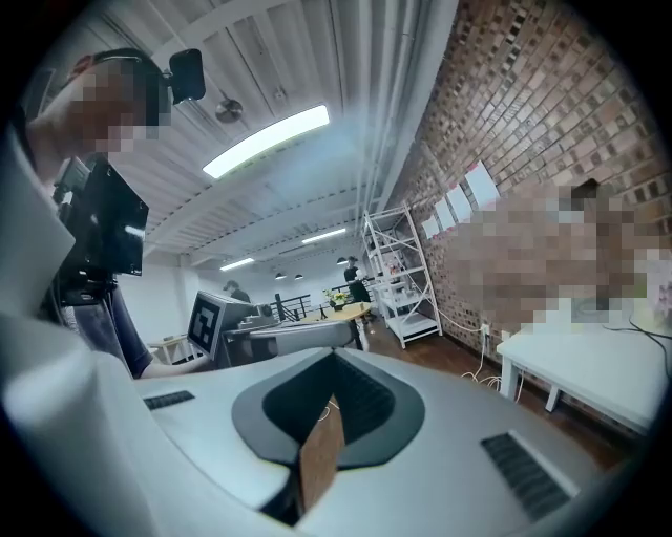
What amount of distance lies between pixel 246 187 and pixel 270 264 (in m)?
2.671

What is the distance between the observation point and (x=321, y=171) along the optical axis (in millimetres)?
2347

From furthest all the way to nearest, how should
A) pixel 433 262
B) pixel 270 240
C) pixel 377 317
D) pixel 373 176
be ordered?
pixel 270 240 > pixel 377 317 > pixel 373 176 > pixel 433 262

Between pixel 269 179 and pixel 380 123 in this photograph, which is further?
pixel 269 179

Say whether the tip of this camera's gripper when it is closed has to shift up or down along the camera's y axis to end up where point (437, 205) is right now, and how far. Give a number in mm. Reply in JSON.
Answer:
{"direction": "up", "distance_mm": 685}

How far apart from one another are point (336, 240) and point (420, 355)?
10.494ft

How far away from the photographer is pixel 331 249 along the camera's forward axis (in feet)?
13.577

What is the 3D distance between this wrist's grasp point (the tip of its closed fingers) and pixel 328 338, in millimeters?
36

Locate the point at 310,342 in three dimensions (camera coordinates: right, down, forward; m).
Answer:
(-0.023, 0.069, 0.137)

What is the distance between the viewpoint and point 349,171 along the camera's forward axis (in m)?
2.492

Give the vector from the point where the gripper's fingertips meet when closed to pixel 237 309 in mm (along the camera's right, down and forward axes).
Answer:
(-102, -6, 51)

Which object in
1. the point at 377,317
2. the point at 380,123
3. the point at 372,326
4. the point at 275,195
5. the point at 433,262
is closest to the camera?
the point at 380,123

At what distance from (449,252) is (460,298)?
0.486 m

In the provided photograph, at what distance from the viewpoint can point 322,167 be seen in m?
2.258

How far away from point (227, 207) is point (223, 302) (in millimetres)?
3205

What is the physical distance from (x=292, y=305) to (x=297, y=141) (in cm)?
383.4

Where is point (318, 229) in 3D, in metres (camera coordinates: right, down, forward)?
(-0.433, -1.000, 4.026)

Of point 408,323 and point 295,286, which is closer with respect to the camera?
point 408,323

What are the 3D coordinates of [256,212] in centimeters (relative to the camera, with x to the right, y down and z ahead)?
(-162.9, -114.7, 298.6)

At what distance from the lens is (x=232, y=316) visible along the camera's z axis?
148 millimetres

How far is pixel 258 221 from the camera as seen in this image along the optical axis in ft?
10.951

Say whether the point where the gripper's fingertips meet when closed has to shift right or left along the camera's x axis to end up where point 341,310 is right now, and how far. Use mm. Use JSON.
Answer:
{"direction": "right", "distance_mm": 85}

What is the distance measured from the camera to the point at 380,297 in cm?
284.1

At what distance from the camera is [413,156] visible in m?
1.452

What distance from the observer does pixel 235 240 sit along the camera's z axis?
344.4cm

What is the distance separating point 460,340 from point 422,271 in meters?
1.030

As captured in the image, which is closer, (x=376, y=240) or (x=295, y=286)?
(x=376, y=240)
